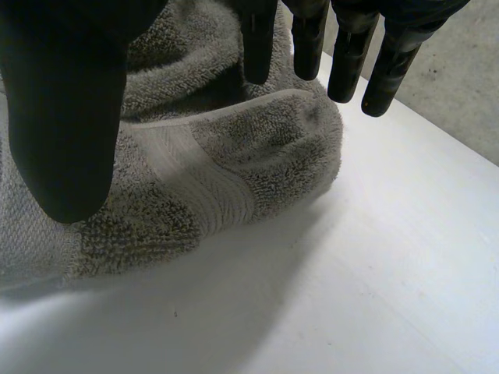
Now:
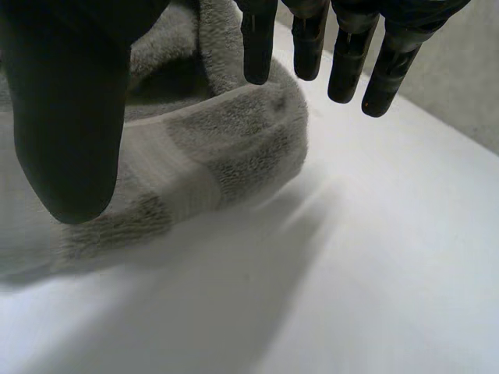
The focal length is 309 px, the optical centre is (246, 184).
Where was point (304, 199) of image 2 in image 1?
[338, 217]
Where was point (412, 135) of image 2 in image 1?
[438, 154]
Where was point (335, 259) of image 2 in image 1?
[376, 286]
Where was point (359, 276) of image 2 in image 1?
[402, 307]
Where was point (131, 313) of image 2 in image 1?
[154, 343]
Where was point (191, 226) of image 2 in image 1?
[220, 241]
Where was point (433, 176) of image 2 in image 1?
[465, 198]
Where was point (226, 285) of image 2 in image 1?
[261, 312]
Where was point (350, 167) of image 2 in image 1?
[382, 184]
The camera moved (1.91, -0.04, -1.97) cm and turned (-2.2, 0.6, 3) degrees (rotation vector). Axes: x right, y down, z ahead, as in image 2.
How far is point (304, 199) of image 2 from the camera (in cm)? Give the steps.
Same point in image 1: (338, 217)
Lens distortion: small
With the camera's turn undone = (338, 217) rotated by (2.2, -0.6, -3) degrees = (335, 200)
Disparity in x = 335 - 304 = 31 px
Pixels from centre = 335 - 246 = 89 px
Depth = (focal length · move right - pixels from centre · move ahead) / disparity = (309 · 1.91 - 89 · (-1.97)) / 31 = (590.19 - (-175.33)) / 31 = 765.52 / 31 = 24.7 cm
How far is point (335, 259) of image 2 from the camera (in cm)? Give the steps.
Same point in image 1: (376, 286)
Lens distortion: small
With the camera's turn undone = (376, 286) rotated by (2.2, -0.6, -3) degrees = (376, 266)
Disparity in x = 376 - 335 = 41 px
Pixels from centre = 376 - 246 = 130 px
Depth = (focal length · move right - pixels from centre · move ahead) / disparity = (309 · 1.91 - 130 · (-1.97)) / 41 = (590.19 - (-256.1)) / 41 = 846.29 / 41 = 20.6 cm
